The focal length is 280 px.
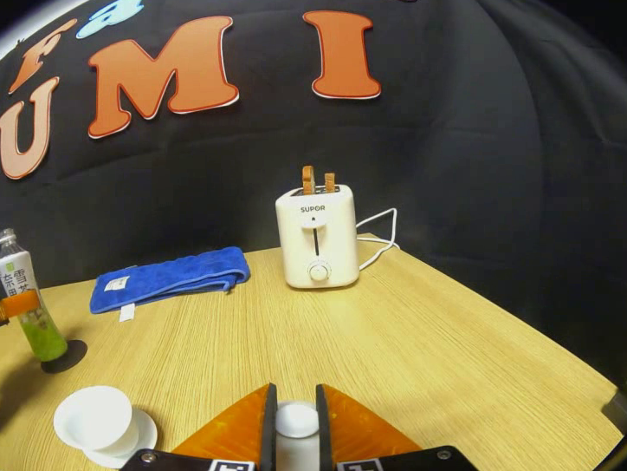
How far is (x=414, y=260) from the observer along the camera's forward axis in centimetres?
54.9

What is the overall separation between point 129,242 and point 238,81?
0.501 m

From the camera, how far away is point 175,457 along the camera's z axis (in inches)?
2.15

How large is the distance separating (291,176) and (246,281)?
0.937 feet

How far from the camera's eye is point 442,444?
0.133 meters

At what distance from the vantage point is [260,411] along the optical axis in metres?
0.105

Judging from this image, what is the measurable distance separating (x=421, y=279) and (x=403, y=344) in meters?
0.199

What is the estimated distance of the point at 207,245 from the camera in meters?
0.628

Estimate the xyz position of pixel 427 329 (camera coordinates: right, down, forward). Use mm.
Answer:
(142, 125, 300)

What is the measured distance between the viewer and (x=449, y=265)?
715mm

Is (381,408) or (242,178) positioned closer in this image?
(381,408)

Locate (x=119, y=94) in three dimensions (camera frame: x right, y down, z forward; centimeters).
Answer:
(-42.7, -39.3, 43.8)

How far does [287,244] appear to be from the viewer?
1.456 ft

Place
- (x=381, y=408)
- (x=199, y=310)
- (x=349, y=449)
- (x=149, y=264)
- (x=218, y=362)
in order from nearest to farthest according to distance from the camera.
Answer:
(x=349, y=449)
(x=381, y=408)
(x=218, y=362)
(x=199, y=310)
(x=149, y=264)

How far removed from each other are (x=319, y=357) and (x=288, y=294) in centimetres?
18.6

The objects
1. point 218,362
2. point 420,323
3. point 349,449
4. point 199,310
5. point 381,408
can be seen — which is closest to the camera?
point 349,449

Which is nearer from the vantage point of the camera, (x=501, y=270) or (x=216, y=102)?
(x=216, y=102)

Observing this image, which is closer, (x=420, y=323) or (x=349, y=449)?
(x=349, y=449)

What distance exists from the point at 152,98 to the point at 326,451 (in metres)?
0.694

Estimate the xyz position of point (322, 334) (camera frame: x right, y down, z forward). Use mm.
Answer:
(13, 137, 320)

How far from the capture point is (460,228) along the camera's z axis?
2.211 feet

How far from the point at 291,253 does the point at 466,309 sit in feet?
0.941

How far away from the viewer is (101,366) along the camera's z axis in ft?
0.800
